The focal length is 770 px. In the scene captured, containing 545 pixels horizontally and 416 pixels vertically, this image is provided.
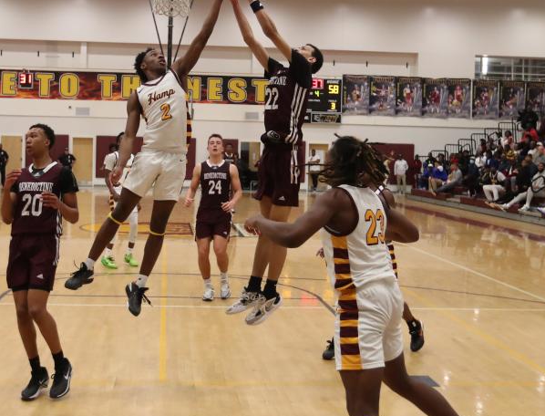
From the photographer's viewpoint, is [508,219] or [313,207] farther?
[508,219]

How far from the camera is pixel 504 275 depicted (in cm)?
1226

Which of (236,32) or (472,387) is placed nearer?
(472,387)

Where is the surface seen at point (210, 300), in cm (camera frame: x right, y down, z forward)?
(-76, 115, 948)

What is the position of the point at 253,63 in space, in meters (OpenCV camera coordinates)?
(-0.83, -6.35, 33.74)

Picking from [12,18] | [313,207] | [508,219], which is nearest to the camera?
[313,207]

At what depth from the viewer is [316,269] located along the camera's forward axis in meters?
12.6

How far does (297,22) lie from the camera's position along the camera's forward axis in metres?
33.5

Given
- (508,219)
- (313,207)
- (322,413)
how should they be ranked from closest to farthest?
(313,207) → (322,413) → (508,219)

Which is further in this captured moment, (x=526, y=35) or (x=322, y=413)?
(x=526, y=35)

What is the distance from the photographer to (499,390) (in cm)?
605

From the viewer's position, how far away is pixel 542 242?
17.0 metres

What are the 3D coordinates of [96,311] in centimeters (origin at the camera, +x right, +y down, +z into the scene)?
(-201, 118, 864)

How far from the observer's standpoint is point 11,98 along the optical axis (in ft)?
106

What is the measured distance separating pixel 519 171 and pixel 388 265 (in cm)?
2130

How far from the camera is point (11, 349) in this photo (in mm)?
6825

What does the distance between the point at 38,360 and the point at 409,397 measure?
283 cm

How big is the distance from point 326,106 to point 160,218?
79.3ft

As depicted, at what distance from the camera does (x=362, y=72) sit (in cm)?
3431

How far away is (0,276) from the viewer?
1077 cm

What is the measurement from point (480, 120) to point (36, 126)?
30622mm

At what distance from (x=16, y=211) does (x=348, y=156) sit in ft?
9.02

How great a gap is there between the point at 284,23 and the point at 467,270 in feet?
75.0
